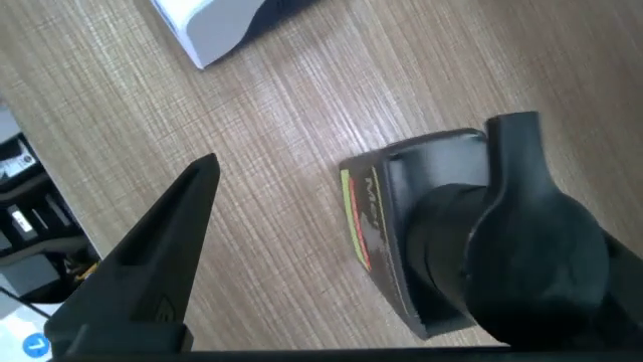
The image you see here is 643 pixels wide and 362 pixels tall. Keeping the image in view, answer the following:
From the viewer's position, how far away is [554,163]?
0.214 meters

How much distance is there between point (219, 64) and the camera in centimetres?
19.4

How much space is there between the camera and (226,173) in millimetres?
195

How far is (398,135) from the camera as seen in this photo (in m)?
0.209

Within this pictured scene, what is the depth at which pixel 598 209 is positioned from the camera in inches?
8.47

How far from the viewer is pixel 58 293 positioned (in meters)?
0.717

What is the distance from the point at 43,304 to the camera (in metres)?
0.666

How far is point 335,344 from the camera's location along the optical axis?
7.96 inches
